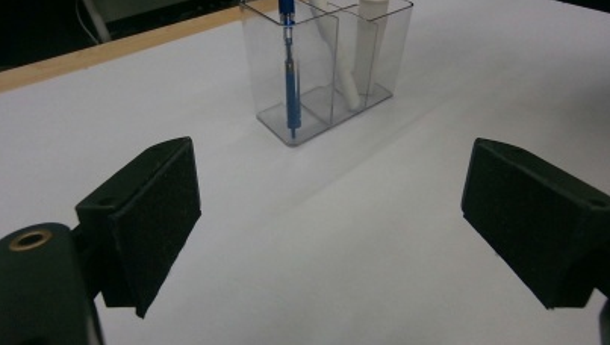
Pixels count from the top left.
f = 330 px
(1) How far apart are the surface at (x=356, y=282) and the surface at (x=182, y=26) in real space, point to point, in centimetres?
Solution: 46.5
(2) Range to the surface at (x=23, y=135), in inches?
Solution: 11.7
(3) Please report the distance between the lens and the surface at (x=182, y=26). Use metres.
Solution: 0.493
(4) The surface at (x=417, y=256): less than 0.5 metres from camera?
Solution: Yep.
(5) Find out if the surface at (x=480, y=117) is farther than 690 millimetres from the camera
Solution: Nope.
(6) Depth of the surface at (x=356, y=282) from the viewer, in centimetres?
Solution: 19.7
